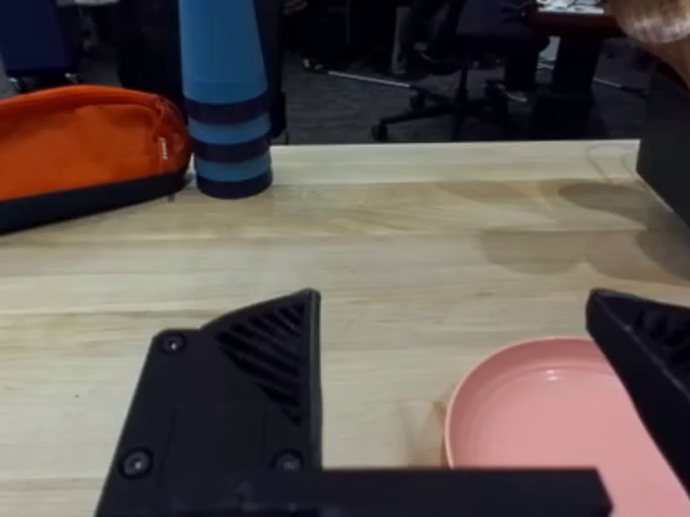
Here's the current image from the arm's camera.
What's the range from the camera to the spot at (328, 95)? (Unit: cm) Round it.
I'd estimate 236 cm.
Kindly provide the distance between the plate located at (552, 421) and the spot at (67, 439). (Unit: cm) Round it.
roughly 28 cm
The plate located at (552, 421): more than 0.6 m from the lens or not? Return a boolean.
false
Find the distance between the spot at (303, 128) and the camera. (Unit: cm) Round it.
The camera is 214 cm from the spot at (303, 128).
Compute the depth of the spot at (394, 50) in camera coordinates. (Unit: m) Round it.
It's 2.66 m away.
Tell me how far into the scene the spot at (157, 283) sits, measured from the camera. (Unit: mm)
Approximately 444 mm.
